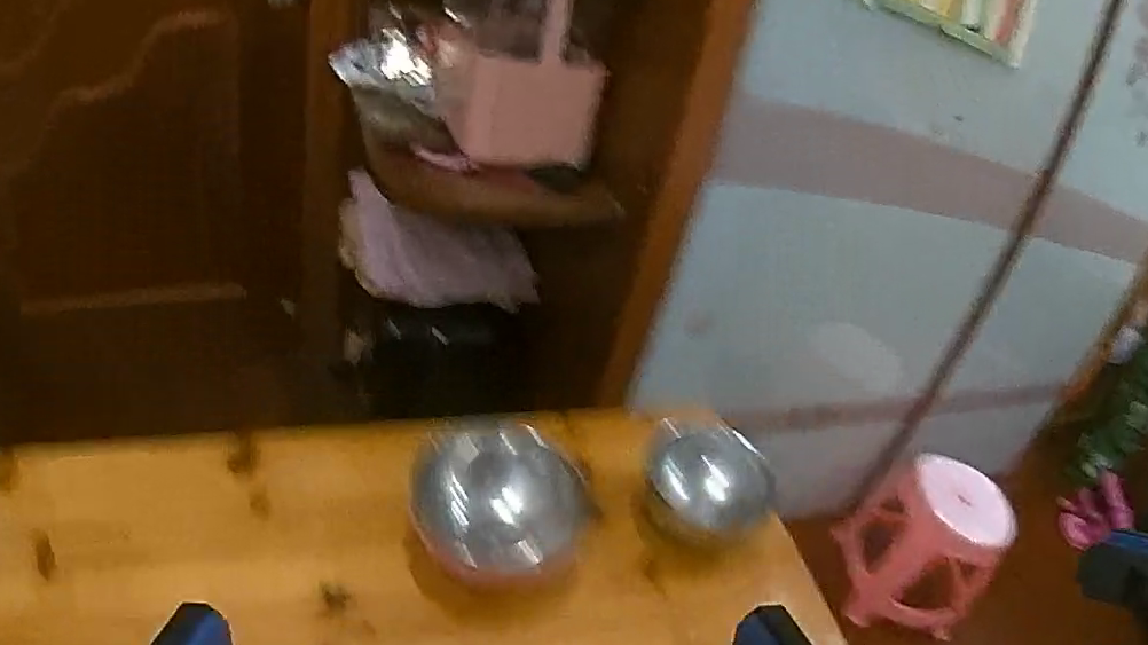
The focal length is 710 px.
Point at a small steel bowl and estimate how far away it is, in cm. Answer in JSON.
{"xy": [494, 498], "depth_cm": 49.5}
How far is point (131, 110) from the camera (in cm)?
110.1
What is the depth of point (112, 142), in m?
1.134
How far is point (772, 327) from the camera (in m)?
0.983
